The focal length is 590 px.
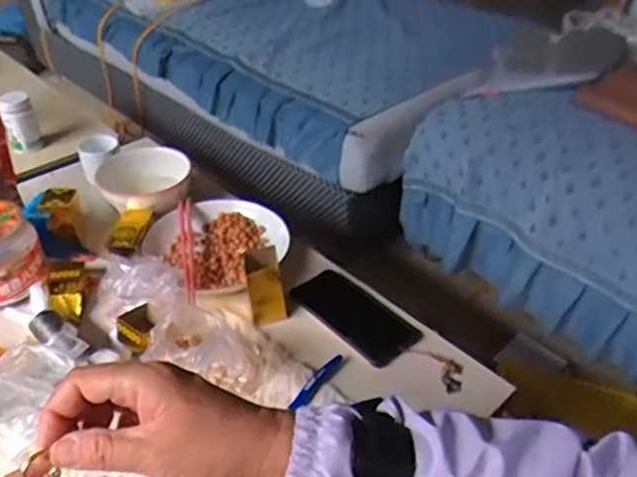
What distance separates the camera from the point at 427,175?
135.9 cm

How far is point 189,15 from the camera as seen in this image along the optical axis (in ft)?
5.648

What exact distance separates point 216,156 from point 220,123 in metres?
0.188

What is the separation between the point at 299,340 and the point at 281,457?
1.262 ft

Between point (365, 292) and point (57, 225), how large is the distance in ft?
1.401

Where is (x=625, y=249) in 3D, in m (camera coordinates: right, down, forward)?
(0.598, 0.022, 1.159)

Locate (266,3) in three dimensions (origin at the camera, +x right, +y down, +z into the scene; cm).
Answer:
(-16.0, -72.0, 180.3)

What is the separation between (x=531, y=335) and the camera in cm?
138.4

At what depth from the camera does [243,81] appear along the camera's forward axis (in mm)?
1467

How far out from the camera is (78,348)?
610mm

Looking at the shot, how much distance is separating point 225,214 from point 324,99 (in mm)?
575

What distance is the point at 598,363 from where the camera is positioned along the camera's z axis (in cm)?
130.4

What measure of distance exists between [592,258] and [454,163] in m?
0.340

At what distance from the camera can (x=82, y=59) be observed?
6.530ft

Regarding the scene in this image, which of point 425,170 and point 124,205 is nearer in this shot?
point 124,205

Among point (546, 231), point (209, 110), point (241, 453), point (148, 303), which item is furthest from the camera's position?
point (209, 110)

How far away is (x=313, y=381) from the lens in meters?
0.649

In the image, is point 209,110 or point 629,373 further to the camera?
point 209,110

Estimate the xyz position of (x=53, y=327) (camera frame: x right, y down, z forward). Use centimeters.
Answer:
(-30.1, 10.1, 66.5)

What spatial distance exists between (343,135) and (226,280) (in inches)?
24.44

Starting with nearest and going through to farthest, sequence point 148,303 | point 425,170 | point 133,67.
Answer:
point 148,303 → point 425,170 → point 133,67

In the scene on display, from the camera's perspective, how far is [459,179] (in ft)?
4.270
